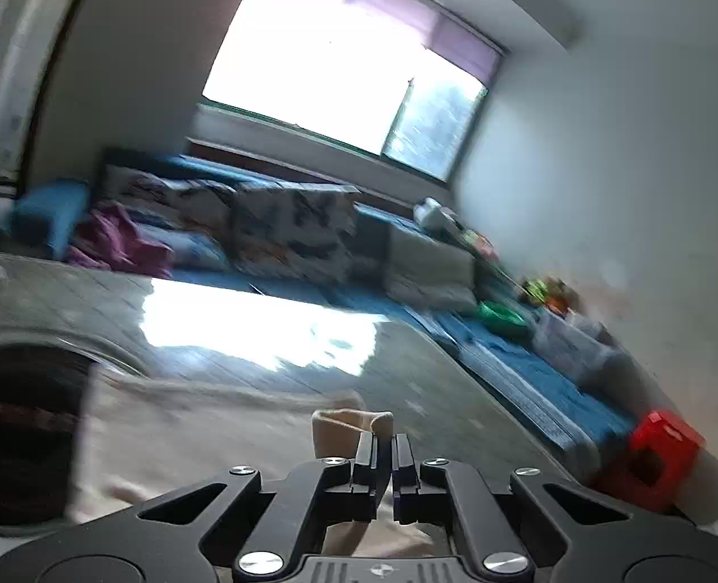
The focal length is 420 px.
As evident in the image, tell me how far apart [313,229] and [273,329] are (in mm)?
1444

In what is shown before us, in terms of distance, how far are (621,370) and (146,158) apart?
253.9cm

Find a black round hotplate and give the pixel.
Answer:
(3,430)

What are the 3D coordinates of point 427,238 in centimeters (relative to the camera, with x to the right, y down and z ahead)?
(38.0, -30.3, 233.3)

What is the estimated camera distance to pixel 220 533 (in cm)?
6.9

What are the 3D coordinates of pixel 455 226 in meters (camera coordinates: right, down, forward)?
(0.584, -0.409, 2.525)

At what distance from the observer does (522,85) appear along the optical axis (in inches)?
108.38

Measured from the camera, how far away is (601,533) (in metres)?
0.056

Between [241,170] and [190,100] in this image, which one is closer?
[190,100]

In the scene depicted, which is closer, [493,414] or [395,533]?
[395,533]

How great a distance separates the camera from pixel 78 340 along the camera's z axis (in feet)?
1.250

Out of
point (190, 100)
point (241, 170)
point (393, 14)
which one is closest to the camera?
point (190, 100)

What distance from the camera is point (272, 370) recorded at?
1.574 ft

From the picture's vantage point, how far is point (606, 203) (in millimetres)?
2099

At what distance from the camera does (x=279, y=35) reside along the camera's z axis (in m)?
2.363

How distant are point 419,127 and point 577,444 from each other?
2530mm

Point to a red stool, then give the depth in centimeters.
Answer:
[658,452], 132.7 centimeters

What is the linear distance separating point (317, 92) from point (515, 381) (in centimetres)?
221.6

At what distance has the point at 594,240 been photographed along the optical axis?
2.142 meters
